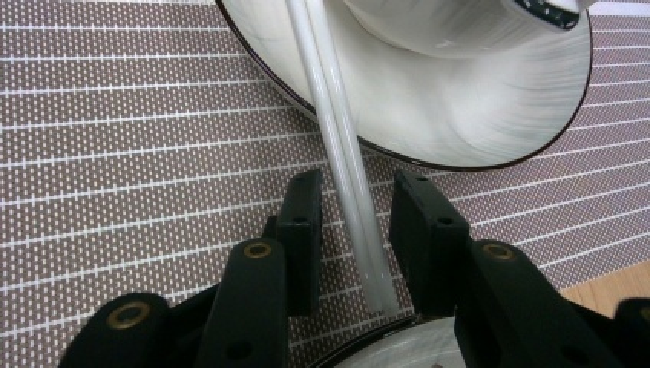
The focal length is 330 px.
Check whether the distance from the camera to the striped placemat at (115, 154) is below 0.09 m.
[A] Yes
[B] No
[B]
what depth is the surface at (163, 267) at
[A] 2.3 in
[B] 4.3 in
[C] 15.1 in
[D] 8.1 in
[B]
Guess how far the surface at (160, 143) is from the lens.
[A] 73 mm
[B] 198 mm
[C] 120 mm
[C]
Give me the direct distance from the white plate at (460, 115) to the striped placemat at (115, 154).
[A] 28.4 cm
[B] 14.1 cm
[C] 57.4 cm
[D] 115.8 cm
[B]
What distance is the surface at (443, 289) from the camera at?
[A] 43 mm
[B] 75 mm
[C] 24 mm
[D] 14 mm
[B]
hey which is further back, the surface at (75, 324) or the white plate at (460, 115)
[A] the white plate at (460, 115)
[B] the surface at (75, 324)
[A]
